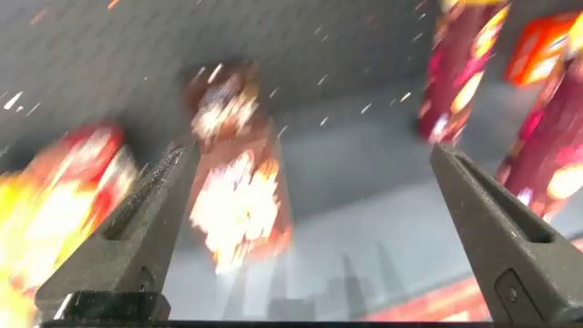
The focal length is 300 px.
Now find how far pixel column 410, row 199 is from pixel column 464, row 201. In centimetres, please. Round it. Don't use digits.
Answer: twenty-seven centimetres
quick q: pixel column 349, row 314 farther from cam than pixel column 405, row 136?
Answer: no
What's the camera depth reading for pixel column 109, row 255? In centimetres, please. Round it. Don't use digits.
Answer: seven centimetres
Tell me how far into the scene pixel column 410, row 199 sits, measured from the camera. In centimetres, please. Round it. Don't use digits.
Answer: thirty-six centimetres
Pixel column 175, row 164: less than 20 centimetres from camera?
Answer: yes
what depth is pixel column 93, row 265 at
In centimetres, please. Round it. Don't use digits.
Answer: seven centimetres
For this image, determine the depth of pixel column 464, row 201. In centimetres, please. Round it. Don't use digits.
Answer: ten centimetres
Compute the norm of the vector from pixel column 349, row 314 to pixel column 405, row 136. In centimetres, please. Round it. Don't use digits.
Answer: twenty-seven centimetres
